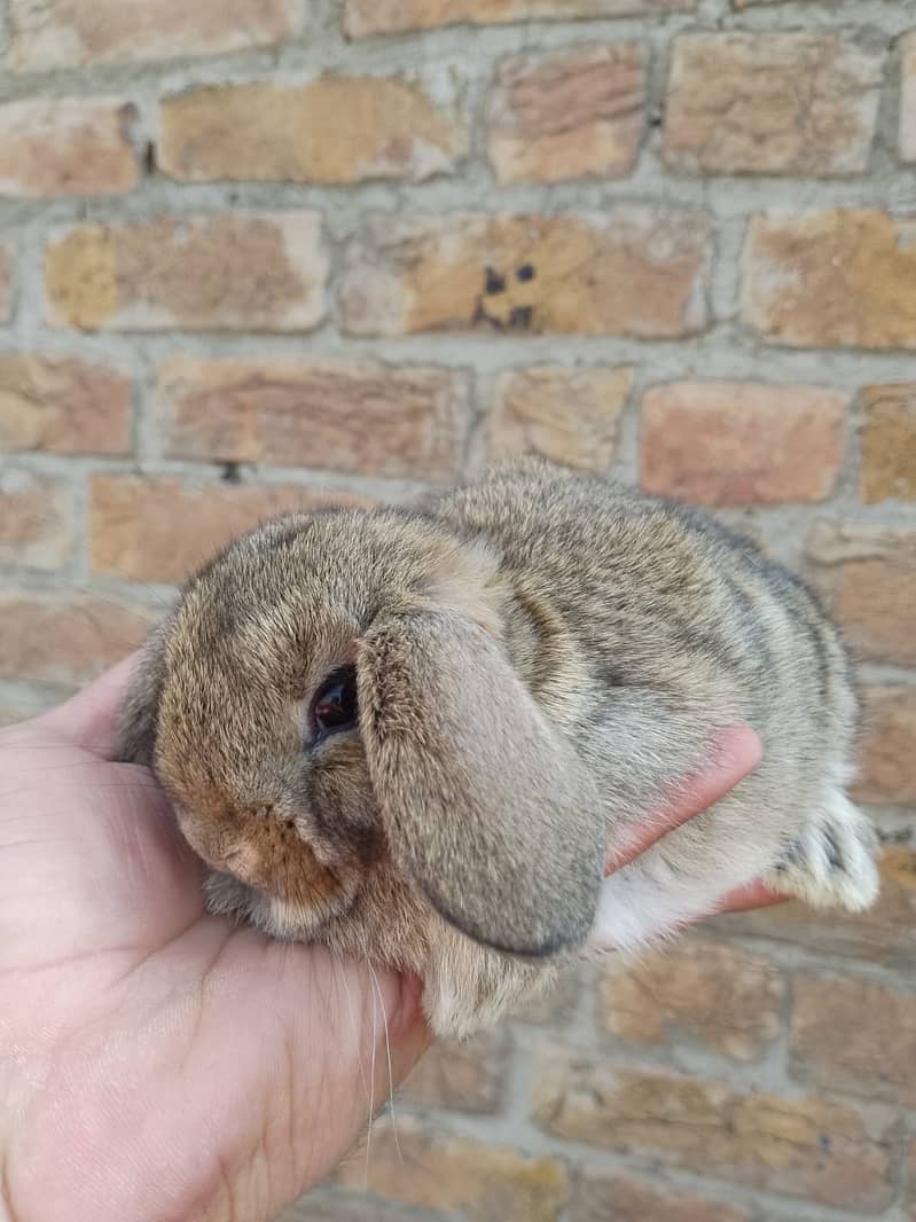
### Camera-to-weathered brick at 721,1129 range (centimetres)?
93.6

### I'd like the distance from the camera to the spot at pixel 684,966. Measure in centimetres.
92.2

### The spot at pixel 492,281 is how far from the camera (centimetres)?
89.6

